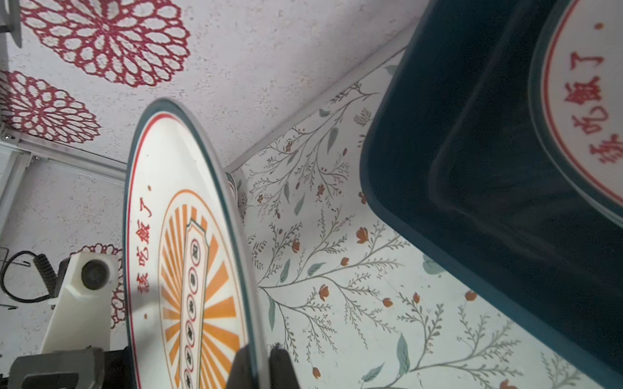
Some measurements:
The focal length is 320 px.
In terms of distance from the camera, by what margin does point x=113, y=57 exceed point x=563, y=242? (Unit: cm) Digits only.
19.5
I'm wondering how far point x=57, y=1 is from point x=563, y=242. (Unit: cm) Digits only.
51.9
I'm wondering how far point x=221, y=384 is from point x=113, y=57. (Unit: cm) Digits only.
45.0
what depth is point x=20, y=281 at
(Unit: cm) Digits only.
52.2
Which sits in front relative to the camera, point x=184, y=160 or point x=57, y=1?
point x=184, y=160
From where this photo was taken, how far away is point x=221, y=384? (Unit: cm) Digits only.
12.5
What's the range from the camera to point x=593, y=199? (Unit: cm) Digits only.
16.6
